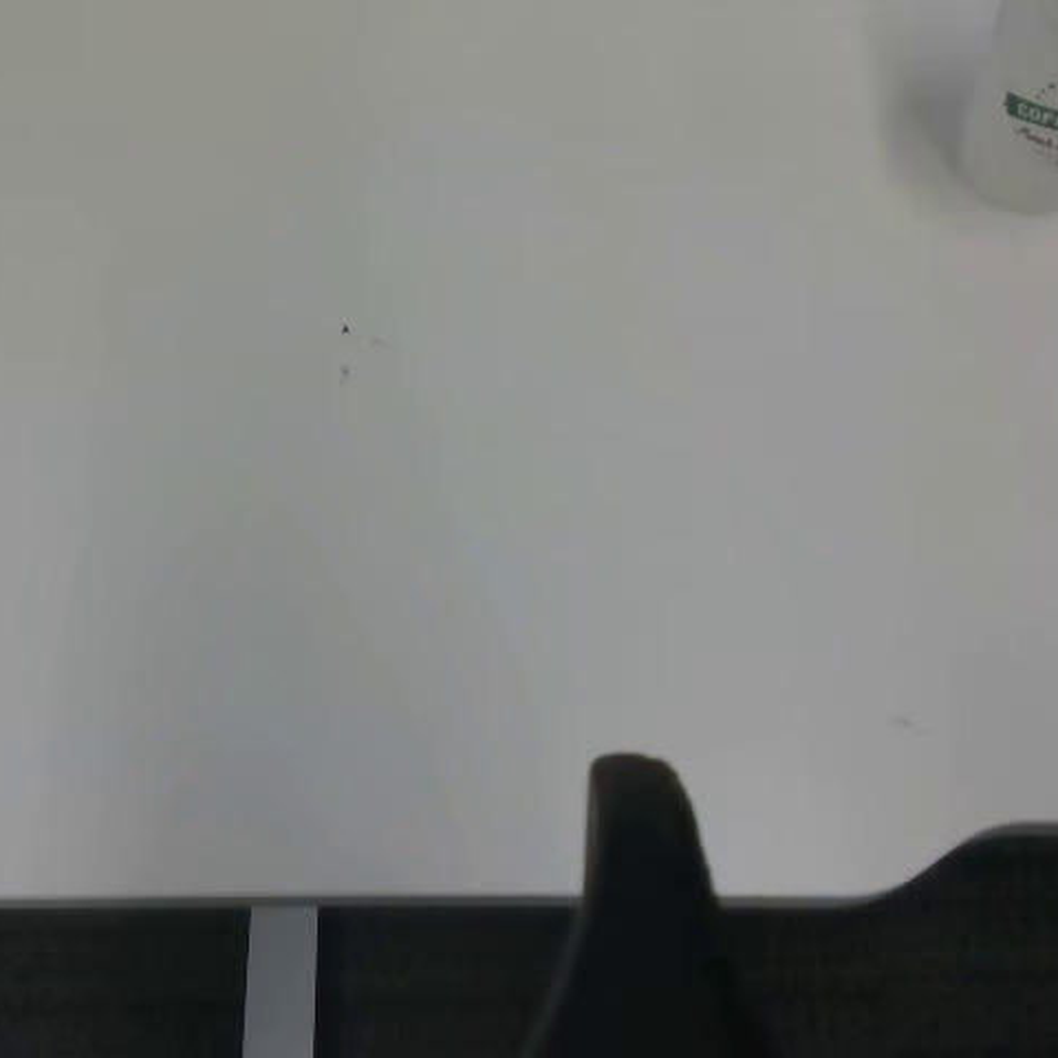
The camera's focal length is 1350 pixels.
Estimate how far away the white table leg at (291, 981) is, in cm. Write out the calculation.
Physical size ~ 6.2 cm
Edges: (248, 980), (316, 983)
Size in the image = sqrt((316 - 248)**2 + (983 - 980)**2) = 68 px
Depth = focal length * physical size / size in the image = 1350 * 6.2 / 68 = 123.1 cm
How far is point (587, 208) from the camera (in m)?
0.62
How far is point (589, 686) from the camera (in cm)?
52.2
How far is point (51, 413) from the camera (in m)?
0.58
